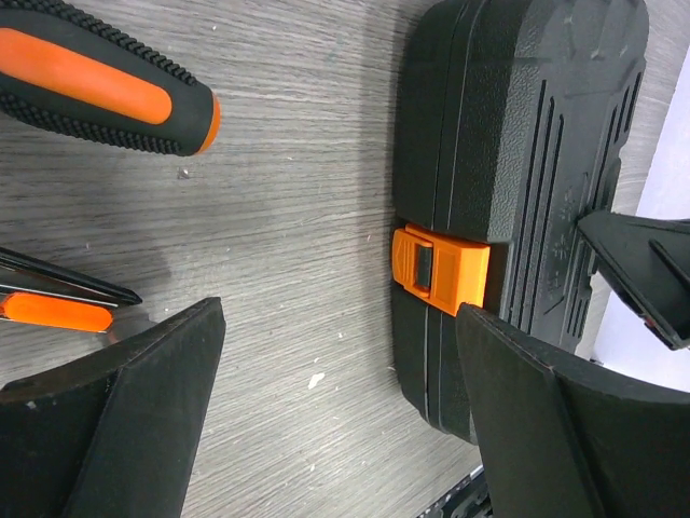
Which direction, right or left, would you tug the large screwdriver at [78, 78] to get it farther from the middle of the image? left
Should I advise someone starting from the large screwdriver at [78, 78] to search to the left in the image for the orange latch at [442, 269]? no
